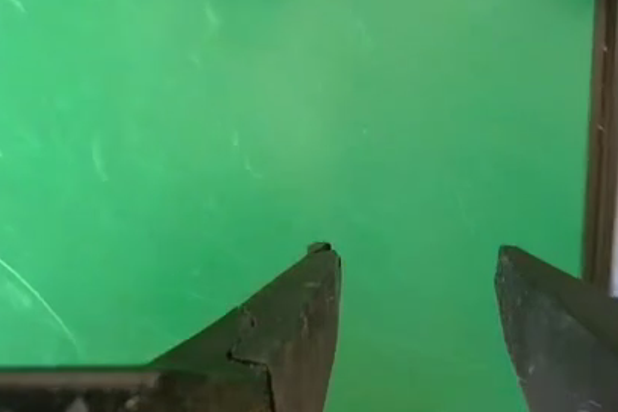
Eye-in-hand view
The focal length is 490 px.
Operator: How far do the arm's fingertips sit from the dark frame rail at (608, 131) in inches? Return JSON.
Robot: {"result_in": 7.9}
